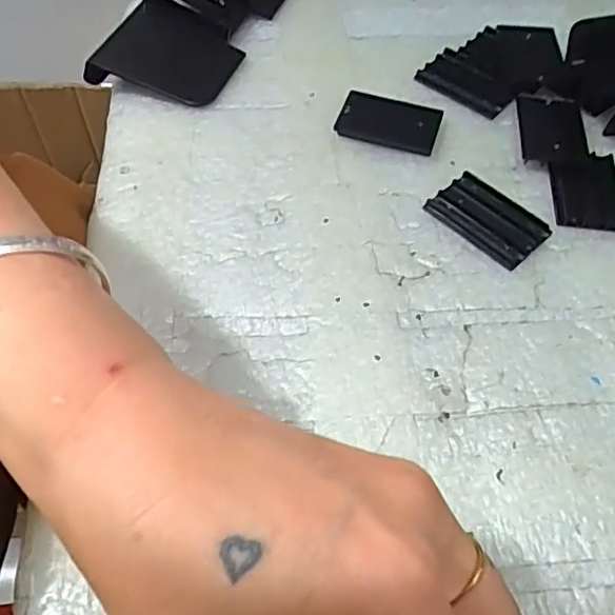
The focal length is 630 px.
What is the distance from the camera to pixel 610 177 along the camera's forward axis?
335mm

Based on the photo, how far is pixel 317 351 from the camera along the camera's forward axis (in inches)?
10.84

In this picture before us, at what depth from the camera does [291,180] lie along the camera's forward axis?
0.330 m

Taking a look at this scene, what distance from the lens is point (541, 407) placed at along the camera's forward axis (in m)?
0.261

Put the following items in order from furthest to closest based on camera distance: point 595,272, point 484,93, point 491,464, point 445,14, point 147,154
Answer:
point 445,14, point 484,93, point 147,154, point 595,272, point 491,464

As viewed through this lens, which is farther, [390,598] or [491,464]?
[491,464]

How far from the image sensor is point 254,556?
126 mm

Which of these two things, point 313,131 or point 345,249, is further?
point 313,131

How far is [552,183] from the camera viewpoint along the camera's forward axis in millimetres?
334

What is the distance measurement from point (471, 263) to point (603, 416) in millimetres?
90

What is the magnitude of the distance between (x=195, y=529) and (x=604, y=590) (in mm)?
169

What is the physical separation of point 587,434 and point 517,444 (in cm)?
3.0

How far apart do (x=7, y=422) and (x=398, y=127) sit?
27.2 centimetres

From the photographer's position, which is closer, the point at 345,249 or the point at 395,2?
the point at 345,249

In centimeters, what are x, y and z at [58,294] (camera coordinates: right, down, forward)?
(-5.9, -0.3, 15.0)

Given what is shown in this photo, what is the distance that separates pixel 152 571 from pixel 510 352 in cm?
19.5

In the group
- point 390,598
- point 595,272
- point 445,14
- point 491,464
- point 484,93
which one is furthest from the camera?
point 445,14

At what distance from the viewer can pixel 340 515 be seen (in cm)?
13.1

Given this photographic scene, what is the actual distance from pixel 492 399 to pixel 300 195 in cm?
14.0

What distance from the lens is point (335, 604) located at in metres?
0.123

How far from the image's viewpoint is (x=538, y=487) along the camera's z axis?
0.796 ft

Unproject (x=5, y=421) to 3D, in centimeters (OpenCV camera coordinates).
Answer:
(-6.6, 2.5, 13.7)

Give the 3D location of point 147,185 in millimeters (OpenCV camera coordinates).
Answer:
(-82, -62, 323)
